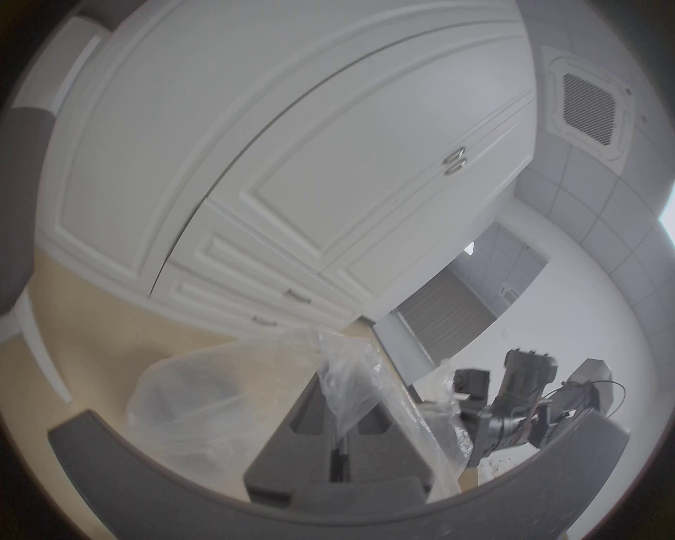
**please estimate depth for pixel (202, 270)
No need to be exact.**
40 cm

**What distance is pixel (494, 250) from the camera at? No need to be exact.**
308 cm

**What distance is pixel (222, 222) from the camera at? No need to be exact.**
35 cm

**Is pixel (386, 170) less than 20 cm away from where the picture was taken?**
no

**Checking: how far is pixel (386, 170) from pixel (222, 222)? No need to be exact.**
43 cm

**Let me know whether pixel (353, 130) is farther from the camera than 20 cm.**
yes

